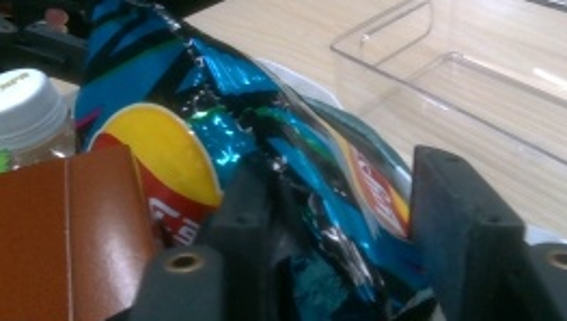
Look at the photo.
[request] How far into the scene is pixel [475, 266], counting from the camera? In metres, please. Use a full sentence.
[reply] From the lens, pixel [475, 266] is about 0.076 m away.
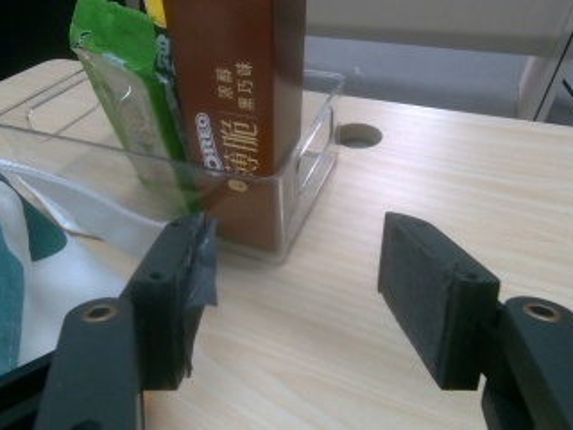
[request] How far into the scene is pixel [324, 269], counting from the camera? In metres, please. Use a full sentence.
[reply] From the lens, pixel [324, 269] is about 0.274 m away.
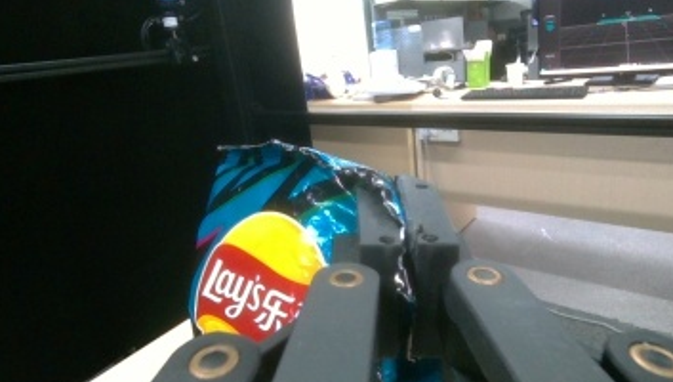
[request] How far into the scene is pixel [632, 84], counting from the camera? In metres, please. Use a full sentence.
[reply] From the lens, pixel [632, 84] is about 1.450 m away.
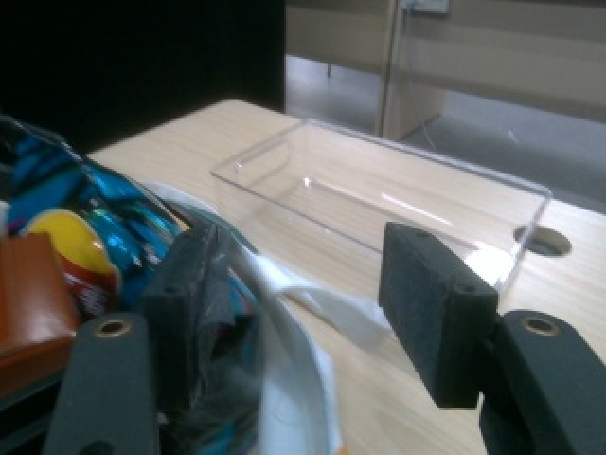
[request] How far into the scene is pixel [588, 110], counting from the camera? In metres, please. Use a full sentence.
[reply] From the lens, pixel [588, 110] is about 1.404 m away.
